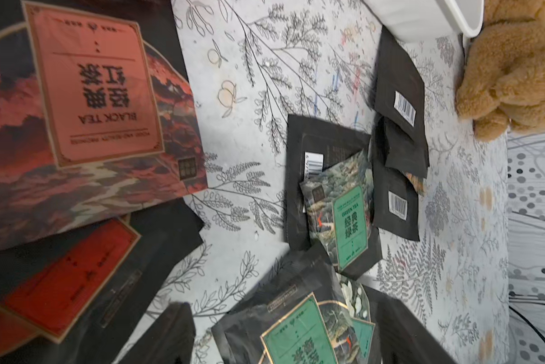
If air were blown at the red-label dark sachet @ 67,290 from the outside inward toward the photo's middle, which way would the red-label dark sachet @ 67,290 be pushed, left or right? right
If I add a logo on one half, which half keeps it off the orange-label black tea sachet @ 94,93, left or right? right
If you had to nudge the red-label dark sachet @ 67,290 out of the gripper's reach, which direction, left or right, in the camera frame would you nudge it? left
